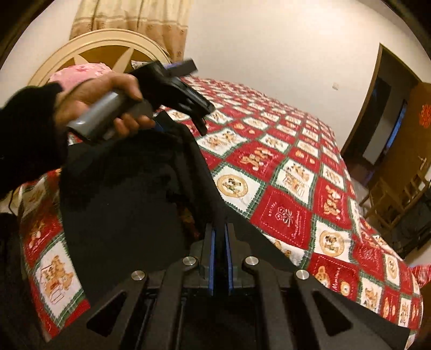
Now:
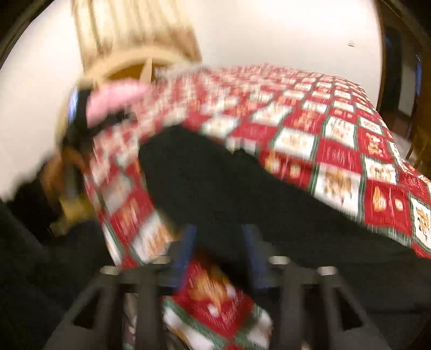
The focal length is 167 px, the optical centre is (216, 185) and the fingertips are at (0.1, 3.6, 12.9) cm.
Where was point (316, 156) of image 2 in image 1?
[254, 211]
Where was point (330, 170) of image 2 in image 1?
[267, 235]
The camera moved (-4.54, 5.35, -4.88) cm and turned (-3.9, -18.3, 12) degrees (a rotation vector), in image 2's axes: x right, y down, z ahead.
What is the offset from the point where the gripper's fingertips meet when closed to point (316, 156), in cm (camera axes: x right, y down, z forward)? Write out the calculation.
Match in image 1: (254, 211)
Lens distortion: too large to triangulate
Depth: about 24.7 cm
Right of the camera: about 17.1 cm
Down from the camera: about -5.0 cm
From the fingertips = (right, down, depth) - fingertips = (17.1, -5.0, 24.7) - (0.1, 3.6, 12.9) = (17.0, -8.6, 11.8) cm
Would closing now pinch that exact spot? no
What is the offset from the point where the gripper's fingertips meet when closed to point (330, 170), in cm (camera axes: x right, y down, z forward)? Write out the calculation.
Match in image 1: (267, 235)
Lens distortion: too large to triangulate
Depth: about 21.0 cm
Right of the camera: about 17.2 cm
Down from the camera: about -2.2 cm
From the fingertips = (right, down, depth) - fingertips = (17.2, -2.2, 21.0) - (0.1, 3.6, 12.9) = (17.1, -5.8, 8.1) cm
Would closing now pinch that exact spot? no
